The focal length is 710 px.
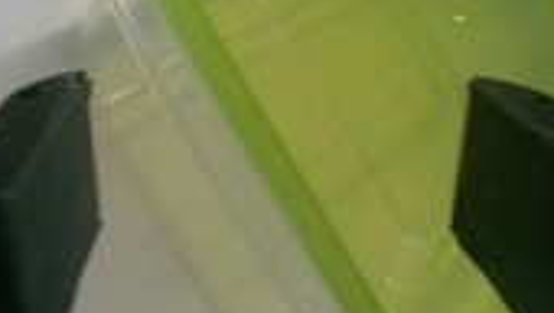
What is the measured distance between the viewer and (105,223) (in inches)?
5.53

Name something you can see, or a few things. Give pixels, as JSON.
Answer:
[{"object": "green lid", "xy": [389, 1]}]

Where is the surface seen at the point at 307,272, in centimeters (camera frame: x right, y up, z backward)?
(0.5, -1.8, -11.1)

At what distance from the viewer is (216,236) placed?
154 mm

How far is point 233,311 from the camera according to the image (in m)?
0.15

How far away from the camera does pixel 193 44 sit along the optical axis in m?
0.10

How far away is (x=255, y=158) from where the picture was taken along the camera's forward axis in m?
0.11

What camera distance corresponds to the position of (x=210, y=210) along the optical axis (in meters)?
0.15

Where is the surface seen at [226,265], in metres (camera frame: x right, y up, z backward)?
(-0.011, -0.024, -0.154)

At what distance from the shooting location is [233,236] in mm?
156

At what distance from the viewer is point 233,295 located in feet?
0.50

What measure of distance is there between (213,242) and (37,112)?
7.0 centimetres
